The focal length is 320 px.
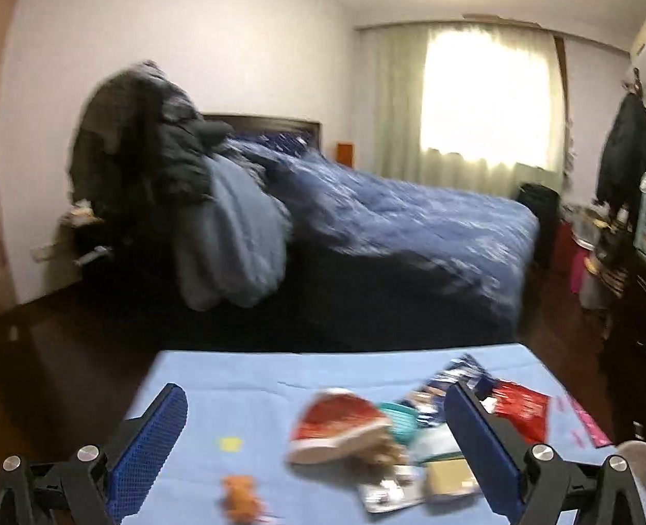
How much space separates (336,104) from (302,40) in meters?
0.86

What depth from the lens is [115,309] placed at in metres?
1.46

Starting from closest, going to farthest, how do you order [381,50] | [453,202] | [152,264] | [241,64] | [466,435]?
[466,435] < [152,264] < [453,202] < [241,64] < [381,50]

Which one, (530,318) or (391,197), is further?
(530,318)

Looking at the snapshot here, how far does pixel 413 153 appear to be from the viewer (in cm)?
327.9

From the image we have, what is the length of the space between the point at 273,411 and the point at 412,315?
518 mm

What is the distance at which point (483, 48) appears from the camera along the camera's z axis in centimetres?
243.6

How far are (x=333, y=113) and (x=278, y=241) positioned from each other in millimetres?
2919

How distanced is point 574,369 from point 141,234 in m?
1.86

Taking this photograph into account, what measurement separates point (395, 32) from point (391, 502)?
4091mm

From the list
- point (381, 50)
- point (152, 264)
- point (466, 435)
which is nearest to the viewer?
point (466, 435)

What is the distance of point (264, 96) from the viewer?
2.50 m

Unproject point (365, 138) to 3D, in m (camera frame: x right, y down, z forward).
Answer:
(0.508, -1.493, 3.570)

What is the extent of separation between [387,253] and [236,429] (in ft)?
1.88

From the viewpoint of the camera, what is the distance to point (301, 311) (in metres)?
0.98

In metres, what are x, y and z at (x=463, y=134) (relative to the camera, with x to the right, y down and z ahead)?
(1.460, -1.370, 2.893)

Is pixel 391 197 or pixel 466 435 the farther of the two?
pixel 391 197

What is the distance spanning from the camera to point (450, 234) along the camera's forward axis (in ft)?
2.69

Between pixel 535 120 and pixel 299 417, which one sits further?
pixel 535 120

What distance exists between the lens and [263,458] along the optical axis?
25.3 cm

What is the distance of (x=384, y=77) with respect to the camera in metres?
3.21

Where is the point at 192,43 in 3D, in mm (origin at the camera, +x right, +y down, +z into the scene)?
(-954, -1689, 1818)

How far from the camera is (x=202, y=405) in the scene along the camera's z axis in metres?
0.31
